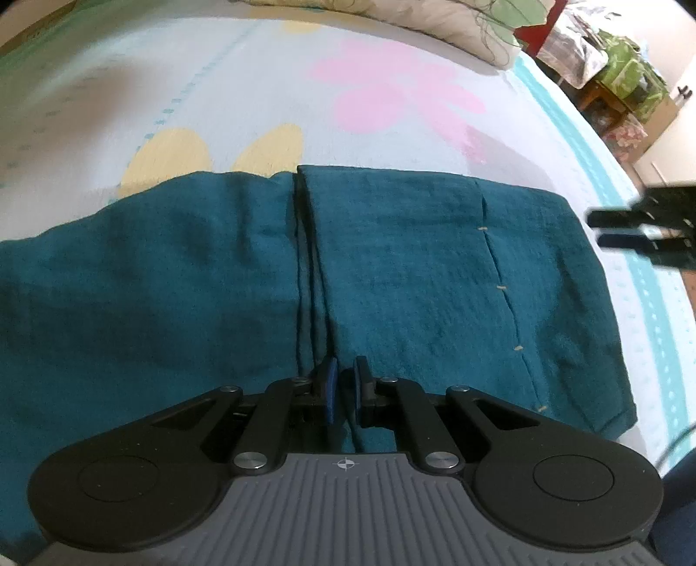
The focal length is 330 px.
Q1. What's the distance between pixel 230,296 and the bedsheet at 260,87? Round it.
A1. ~0.22 metres

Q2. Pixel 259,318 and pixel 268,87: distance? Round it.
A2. ~0.24 metres

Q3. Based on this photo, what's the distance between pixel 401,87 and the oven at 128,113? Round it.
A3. No oven in view, so I can't say.

